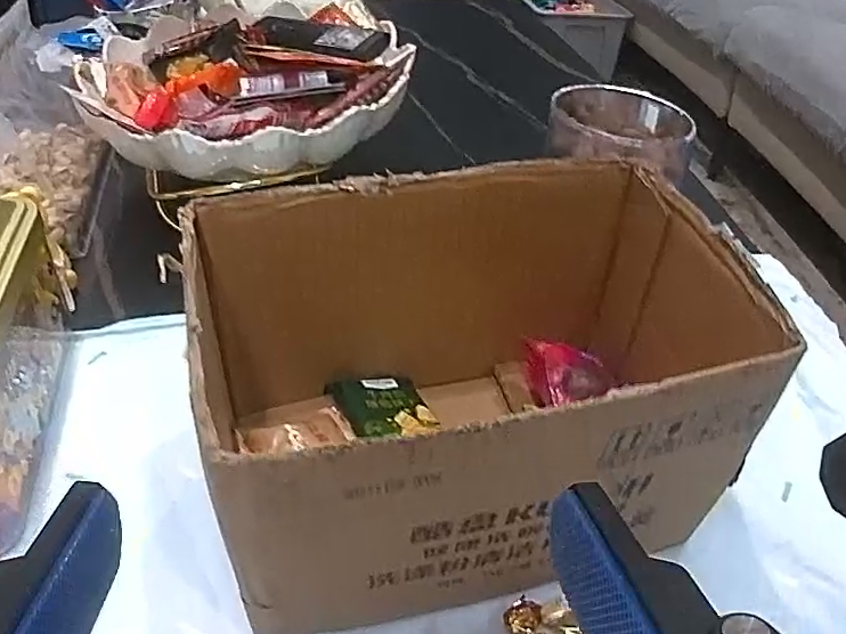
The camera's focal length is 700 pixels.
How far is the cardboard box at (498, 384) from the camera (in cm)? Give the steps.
True size ≈ 19.7 cm
Edges: (468, 171), (527, 586)
Apparent size = √((527 − 468)² + (586 − 171)²) = 419 px
Depth = focal length × true size / apparent size = 700 × 19.7 / 419 = 32.9 cm
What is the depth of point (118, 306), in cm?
49.2
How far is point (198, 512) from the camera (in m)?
0.36
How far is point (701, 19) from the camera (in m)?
1.22
